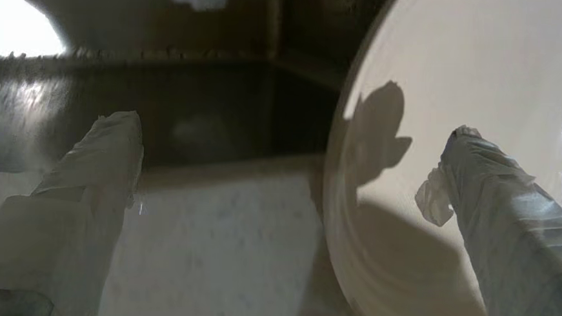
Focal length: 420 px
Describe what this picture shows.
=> Two gripper fingers wrapped in pale, wrinkled material are held over a large, round, cream-white object like a plate, beside a dark, shiny area and a pale surface.
Which is closer: the spot at (292, 50), the spot at (389, 111)?
=> The spot at (389, 111)
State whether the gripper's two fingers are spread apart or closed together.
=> The two fingers are spread wide apart.
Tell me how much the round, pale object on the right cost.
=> The photo doesn't show what it cost, so I can't tell.
Estimate the distance from the camera to the cream-white plate at (516, 74). [centimetres] No need to be exact.
=> Around 19 centimetres
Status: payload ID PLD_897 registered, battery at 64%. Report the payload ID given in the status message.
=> PLD_897
Who's farther from the camera here, the spot at (462, 304) or the spot at (114, 283)?
=> The spot at (462, 304)
How far away does the spot at (399, 266) sit from the point where this was shot? [centimetres] No need to be exact.
=> Around 18 centimetres
